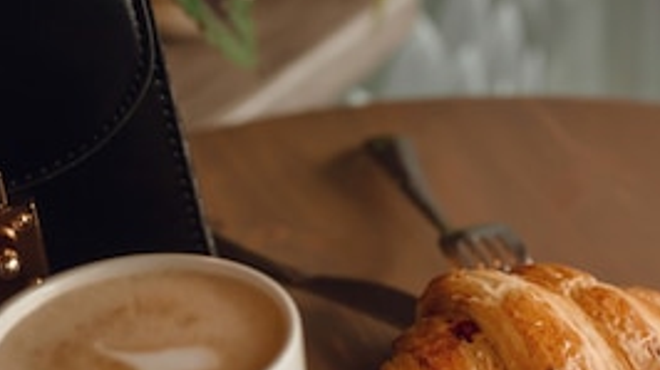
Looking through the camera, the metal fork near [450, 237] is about 28.3 in away.
